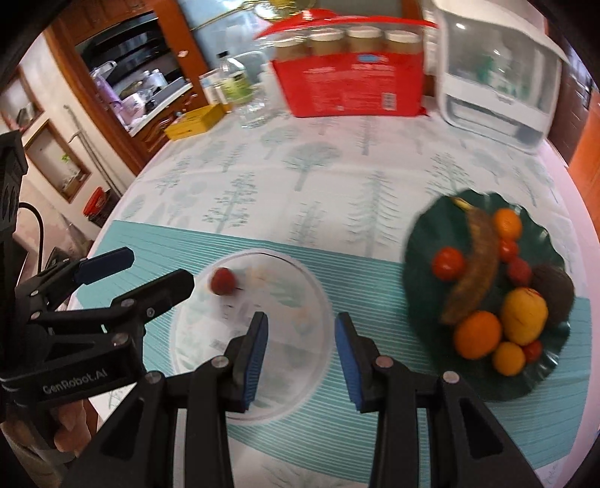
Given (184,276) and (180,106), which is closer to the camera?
(184,276)

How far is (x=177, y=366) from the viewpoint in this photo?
0.225 m

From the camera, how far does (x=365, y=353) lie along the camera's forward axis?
85mm

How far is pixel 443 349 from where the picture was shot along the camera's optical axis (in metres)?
0.157

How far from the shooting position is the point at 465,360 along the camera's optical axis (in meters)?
0.148

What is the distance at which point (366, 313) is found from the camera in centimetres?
21.2

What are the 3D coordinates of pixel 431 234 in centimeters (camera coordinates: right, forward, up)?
(13.7, 21.2, 2.5)

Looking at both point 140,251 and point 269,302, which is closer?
point 269,302

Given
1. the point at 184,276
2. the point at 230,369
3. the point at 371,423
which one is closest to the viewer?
the point at 230,369

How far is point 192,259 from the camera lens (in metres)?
0.300

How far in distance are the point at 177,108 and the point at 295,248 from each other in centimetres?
168.6

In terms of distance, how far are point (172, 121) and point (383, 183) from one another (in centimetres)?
163.5

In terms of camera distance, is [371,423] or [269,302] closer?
[371,423]

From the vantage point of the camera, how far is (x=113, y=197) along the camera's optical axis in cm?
110.3

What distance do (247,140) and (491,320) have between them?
0.501 metres

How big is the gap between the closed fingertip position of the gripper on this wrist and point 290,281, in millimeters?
120

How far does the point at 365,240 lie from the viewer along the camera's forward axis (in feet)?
0.824

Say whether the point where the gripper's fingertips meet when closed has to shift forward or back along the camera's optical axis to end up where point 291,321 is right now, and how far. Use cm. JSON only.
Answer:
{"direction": "forward", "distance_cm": 9.7}

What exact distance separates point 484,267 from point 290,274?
0.203 meters

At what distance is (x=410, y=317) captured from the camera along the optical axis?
0.570ft

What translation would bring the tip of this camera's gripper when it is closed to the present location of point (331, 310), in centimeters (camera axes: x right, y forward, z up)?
(2.9, 9.3, -1.5)

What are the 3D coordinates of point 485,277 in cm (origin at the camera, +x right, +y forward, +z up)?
(16.9, 15.9, -1.7)

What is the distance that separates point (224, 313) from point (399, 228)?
224mm

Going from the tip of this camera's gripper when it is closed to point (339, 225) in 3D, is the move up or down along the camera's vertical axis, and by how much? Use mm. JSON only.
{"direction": "up", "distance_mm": 75}

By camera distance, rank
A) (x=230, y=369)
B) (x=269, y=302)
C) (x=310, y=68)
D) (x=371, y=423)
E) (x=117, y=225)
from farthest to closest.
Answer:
(x=117, y=225) > (x=310, y=68) > (x=269, y=302) > (x=371, y=423) > (x=230, y=369)

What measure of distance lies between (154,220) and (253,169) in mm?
218

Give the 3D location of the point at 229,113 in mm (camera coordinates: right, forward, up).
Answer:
(-213, 561, 431)
